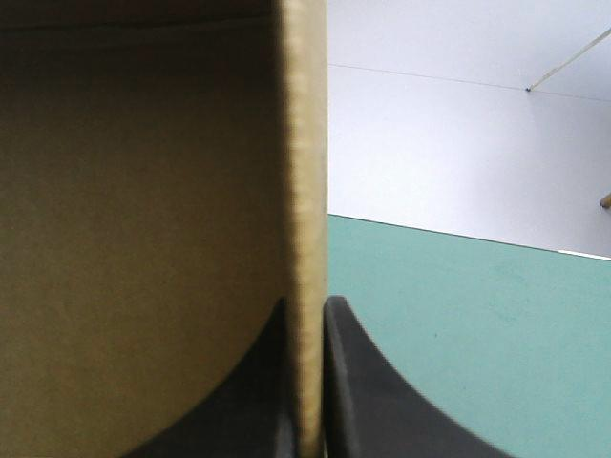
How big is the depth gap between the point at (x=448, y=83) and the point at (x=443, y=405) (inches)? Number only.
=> 75.0
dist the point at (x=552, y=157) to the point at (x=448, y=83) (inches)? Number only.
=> 24.4
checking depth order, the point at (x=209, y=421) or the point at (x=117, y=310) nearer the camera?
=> point at (x=209, y=421)
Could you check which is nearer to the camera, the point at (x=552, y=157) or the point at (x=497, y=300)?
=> point at (x=497, y=300)
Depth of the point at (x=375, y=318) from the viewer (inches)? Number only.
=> 19.7
